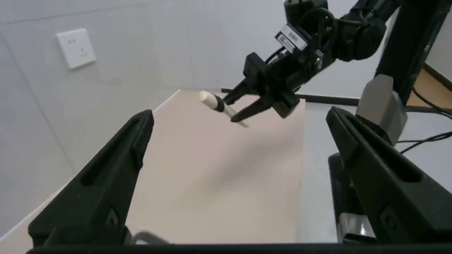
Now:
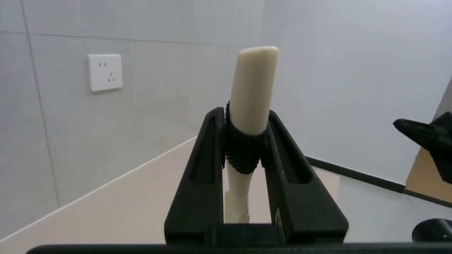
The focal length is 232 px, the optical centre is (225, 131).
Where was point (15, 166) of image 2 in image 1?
[29, 147]
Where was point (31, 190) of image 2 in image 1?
[48, 165]
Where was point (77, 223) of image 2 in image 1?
hidden
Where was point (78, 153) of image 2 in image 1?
[76, 128]
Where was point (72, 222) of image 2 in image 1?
hidden
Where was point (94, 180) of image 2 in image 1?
[96, 149]
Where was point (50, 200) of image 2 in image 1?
[66, 171]
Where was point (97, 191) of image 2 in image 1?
hidden
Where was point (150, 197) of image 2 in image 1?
[150, 152]
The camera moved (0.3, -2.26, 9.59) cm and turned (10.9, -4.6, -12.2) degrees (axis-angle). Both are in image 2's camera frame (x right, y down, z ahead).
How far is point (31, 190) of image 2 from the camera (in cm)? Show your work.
Match in image 1: (48, 165)
Lens distortion: small
Without the rotation = (48, 165) rotated by (-10.9, 4.6, 12.2) degrees = (63, 172)
Parallax in x = 63 - 31 = 32 px
Pixels from centre = 63 - 225 = -162 px
Depth = (focal length * move right - pixels from centre * move ahead) / parallax = (232 * 0.3 - (-162) * 9.59) / 32 = (69.6 - (-1553.58)) / 32 = 1623.18 / 32 = 50.7 cm
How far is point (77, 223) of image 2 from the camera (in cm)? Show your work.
Match in image 1: hidden, so can't triangulate
Depth by eye: about 53.1 cm
